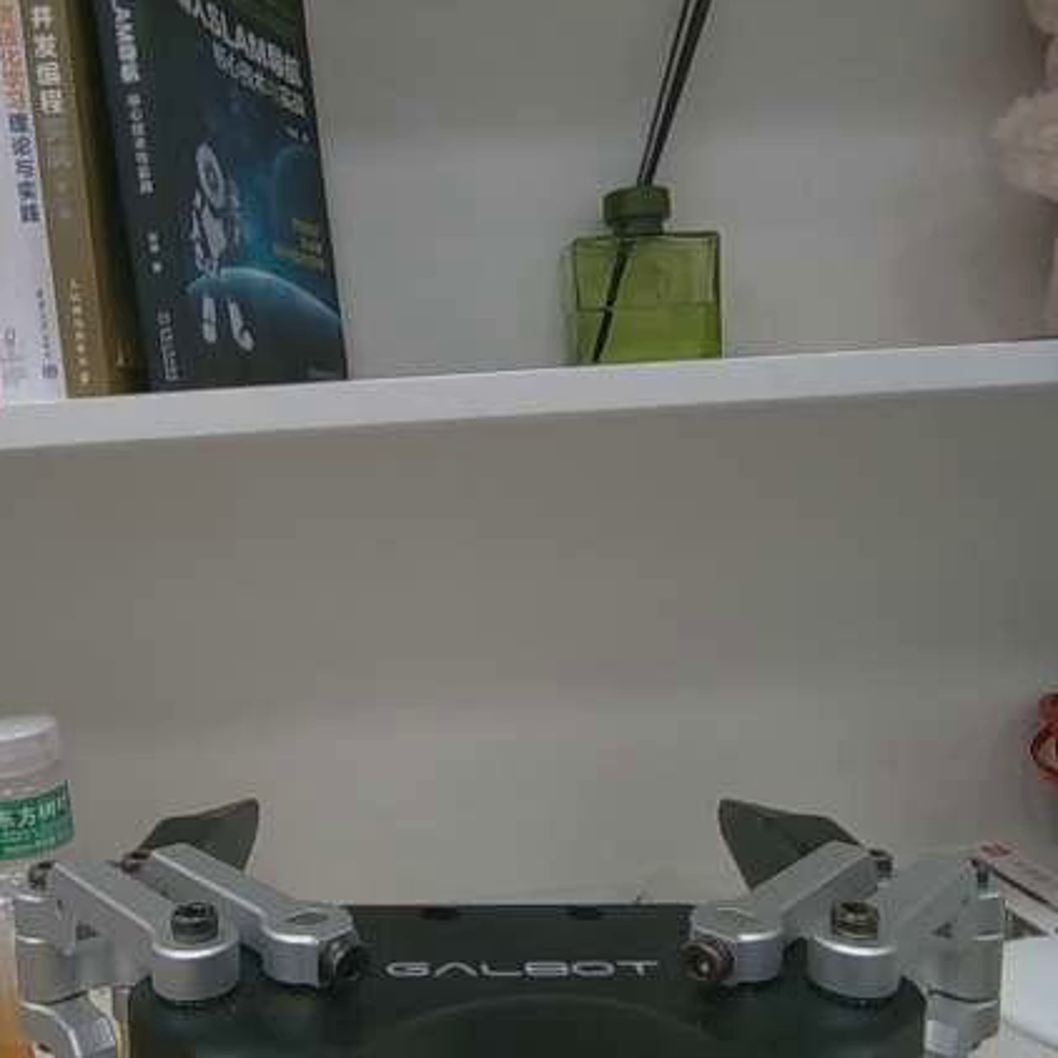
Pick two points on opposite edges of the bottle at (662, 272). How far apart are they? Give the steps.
Real size ≈ 9.3 cm
Endpoints: (564, 277), (717, 270)
Size in the image = √((717 − 564)² + (277 − 270)²) = 153 px
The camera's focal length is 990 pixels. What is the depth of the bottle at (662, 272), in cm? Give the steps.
Distance = focal length × real size ÷ size in the image = 990 × 9.3 ÷ 153 = 60.2 cm
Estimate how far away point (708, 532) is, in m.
0.665
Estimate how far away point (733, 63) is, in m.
0.619
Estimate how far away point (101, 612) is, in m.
0.644
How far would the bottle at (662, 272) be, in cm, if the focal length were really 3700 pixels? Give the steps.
Distance = focal length × real size ÷ size in the image = 3700 × 9.3 ÷ 153 = 224.9 cm
